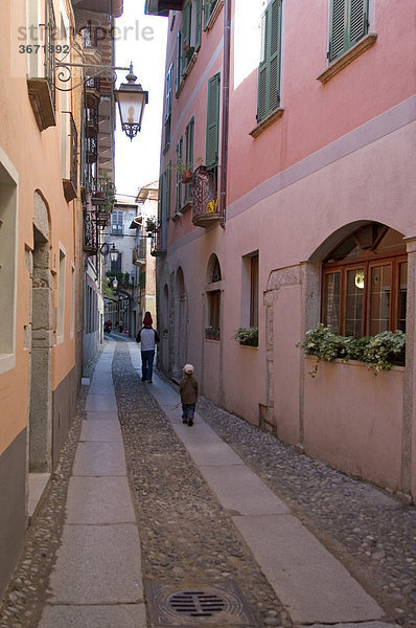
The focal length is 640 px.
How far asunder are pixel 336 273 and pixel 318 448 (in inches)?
83.3

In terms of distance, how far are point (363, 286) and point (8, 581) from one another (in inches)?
191

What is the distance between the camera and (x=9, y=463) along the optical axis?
13.1 ft

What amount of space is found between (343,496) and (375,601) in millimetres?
2234

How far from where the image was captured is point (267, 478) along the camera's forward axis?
691 cm

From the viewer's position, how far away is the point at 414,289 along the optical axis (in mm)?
5695

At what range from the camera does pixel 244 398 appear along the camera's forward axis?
1078 cm

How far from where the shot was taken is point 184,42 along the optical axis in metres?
16.4

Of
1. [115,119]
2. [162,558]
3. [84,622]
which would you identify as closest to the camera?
[84,622]

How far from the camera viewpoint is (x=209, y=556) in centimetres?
464

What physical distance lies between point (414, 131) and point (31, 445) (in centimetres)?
473

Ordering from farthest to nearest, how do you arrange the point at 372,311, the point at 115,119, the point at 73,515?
the point at 115,119
the point at 372,311
the point at 73,515

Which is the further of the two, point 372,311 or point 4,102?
point 372,311

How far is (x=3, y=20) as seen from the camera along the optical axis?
360 centimetres

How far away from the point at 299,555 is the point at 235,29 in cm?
969

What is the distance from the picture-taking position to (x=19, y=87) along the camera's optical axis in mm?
4188

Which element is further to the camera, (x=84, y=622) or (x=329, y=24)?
(x=329, y=24)

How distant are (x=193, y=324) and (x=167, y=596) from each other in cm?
1134

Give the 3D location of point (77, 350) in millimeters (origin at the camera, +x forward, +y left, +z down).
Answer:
(12570, 2558, 709)

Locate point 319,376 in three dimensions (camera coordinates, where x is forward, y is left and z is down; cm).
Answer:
(763, -133, 74)

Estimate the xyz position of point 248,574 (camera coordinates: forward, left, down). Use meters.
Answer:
(4.30, -0.27, 1.75)

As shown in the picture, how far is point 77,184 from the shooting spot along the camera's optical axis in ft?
33.4

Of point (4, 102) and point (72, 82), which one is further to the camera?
point (72, 82)
